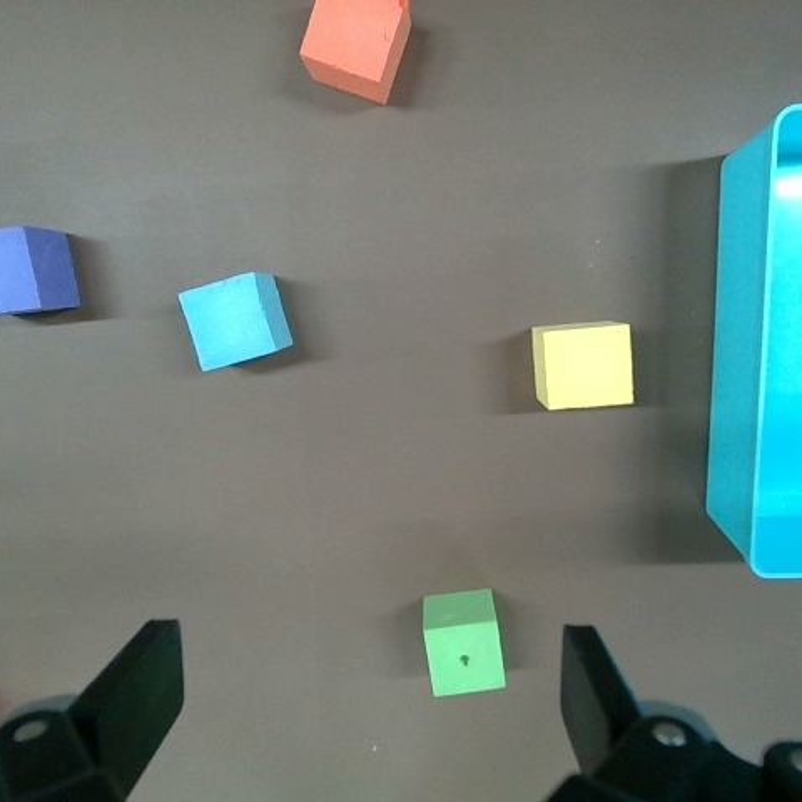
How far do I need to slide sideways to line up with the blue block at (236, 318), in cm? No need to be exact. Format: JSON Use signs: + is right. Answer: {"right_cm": -12}
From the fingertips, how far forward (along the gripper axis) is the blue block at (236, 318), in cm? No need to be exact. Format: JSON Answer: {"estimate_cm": 33}
